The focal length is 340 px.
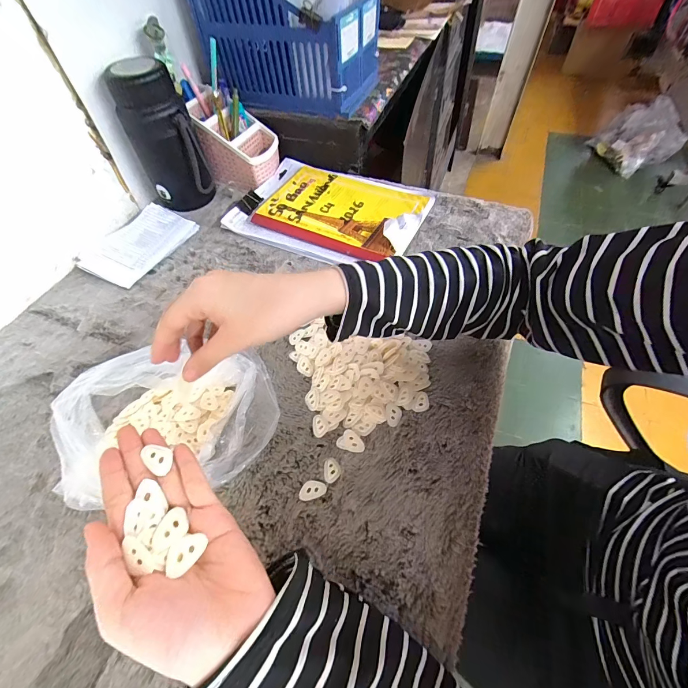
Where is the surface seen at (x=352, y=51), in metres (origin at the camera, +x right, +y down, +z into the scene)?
(0.014, -0.469, 0.553)

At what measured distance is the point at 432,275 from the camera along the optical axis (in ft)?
0.990

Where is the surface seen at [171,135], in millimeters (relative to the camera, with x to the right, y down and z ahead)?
(-259, -314, 519)

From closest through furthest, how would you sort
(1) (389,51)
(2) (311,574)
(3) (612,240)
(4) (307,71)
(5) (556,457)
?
(2) (311,574), (3) (612,240), (5) (556,457), (4) (307,71), (1) (389,51)

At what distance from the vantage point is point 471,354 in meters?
0.416

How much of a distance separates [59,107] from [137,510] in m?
0.547

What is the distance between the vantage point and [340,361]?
1.327 ft

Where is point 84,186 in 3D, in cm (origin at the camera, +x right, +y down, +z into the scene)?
(-39.5, -24.0, 52.5)

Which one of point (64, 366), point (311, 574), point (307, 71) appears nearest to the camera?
point (311, 574)

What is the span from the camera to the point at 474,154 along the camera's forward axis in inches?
82.12

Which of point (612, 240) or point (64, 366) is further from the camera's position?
point (64, 366)

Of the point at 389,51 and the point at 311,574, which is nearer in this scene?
the point at 311,574

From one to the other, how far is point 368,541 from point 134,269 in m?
0.492

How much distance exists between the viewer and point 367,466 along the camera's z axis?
0.343 meters

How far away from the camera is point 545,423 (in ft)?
3.553

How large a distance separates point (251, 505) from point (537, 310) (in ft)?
1.089

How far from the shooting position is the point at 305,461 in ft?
1.144

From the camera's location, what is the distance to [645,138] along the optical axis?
173.8 centimetres

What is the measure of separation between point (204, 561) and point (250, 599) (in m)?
0.039

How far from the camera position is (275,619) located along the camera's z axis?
0.663 ft

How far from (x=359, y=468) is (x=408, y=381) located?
0.360 feet

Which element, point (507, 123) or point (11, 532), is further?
point (507, 123)

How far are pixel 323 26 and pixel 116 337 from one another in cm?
52.1
